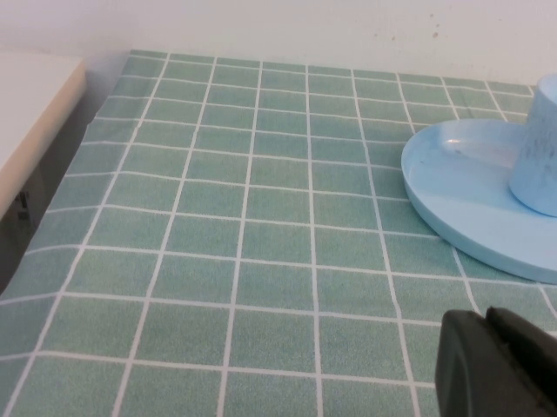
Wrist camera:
**Range to the point at [365, 61], in millimetres? Number only.**
590

**What's the range from the camera to the point at [367, 321], in millimetres? Number only.**
306

**Quick one: depth of the point at [159, 64], in millimetres? Number only.**
555

**Measure how far the point at [367, 321] and the point at [159, 64] are from each other. Measure in millimetres. Number only.**
375

